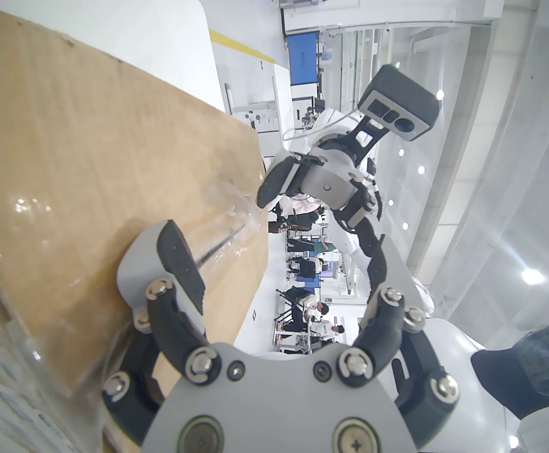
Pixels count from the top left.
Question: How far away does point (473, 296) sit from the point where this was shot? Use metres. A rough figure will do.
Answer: 5.66 metres

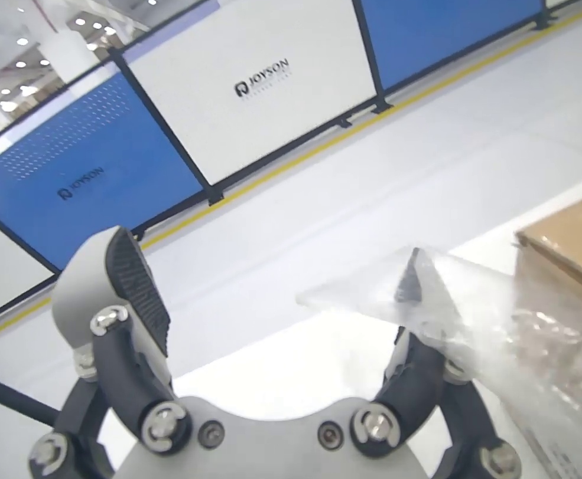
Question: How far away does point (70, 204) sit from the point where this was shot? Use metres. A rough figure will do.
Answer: 2.03 metres

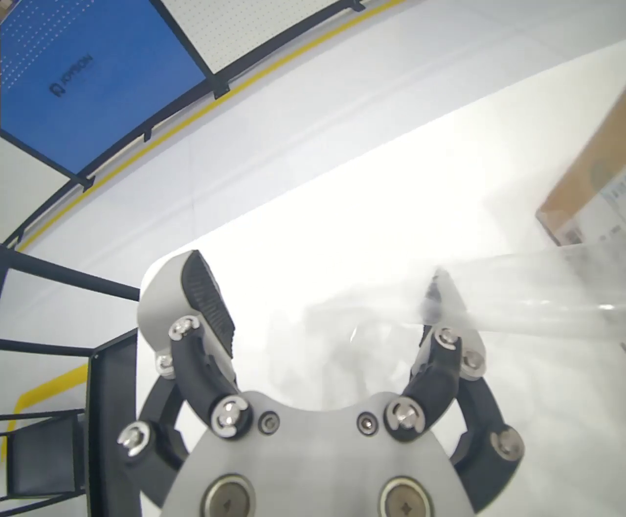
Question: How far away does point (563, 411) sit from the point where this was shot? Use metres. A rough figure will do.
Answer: 0.13 metres

